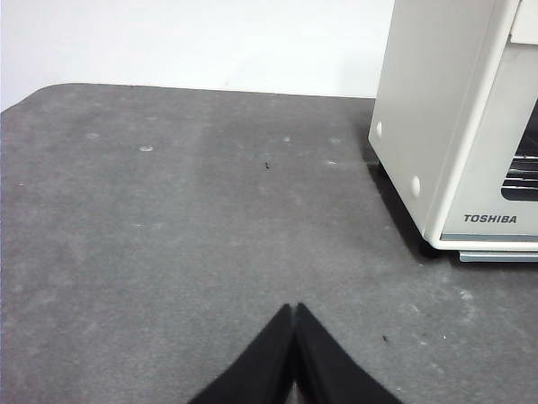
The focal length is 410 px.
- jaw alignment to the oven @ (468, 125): 4 inches right, 1 inch up
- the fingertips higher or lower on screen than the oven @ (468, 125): lower
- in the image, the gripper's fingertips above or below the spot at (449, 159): below
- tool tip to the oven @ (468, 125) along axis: 6 inches
